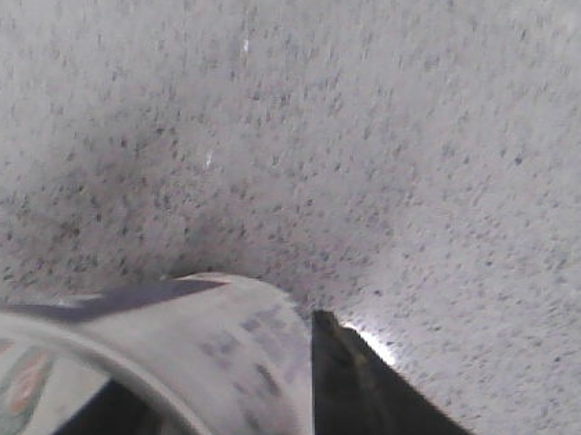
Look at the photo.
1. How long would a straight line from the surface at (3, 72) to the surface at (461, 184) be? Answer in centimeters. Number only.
20.6
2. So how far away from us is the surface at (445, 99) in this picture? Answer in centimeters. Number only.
30.8
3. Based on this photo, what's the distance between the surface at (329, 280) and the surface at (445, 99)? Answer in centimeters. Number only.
9.7
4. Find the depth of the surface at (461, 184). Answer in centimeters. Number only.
30.3
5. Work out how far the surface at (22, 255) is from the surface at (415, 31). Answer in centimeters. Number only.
19.8
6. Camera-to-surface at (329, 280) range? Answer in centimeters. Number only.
29.2
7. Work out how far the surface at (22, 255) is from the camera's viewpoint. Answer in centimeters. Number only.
28.2
